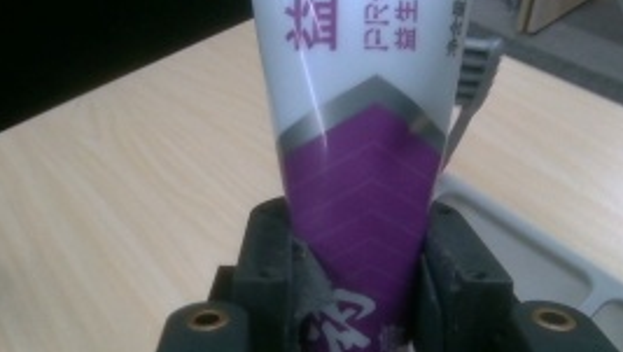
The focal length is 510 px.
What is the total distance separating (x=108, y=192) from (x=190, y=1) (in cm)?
39.3

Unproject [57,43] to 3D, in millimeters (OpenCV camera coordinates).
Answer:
(-308, -161, 614)

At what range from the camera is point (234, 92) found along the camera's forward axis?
1.639ft

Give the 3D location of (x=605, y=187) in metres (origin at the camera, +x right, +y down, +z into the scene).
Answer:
(0.219, 0.009, 0.380)

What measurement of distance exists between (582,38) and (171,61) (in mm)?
1650

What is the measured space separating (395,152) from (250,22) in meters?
0.555

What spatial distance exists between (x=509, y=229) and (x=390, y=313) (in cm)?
15.8

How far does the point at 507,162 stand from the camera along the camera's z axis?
0.405 m

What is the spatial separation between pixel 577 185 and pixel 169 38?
552 mm

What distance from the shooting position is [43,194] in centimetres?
41.1

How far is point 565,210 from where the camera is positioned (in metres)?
0.366

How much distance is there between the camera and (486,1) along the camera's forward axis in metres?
1.959

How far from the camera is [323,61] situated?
0.237 ft

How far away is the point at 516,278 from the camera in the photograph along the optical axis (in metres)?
0.230

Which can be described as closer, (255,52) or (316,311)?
(316,311)

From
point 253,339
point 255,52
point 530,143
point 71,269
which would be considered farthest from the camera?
point 255,52

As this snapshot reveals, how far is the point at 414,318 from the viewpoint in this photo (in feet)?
0.283

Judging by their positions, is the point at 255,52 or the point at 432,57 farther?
the point at 255,52

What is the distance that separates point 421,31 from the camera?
0.235 ft

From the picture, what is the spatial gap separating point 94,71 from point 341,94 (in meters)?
0.663

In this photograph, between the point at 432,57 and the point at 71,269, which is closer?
the point at 432,57

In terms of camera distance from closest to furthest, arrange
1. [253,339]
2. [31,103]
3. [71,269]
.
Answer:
[253,339], [71,269], [31,103]

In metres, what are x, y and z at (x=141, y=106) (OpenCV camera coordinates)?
(-0.165, -0.067, 0.492)
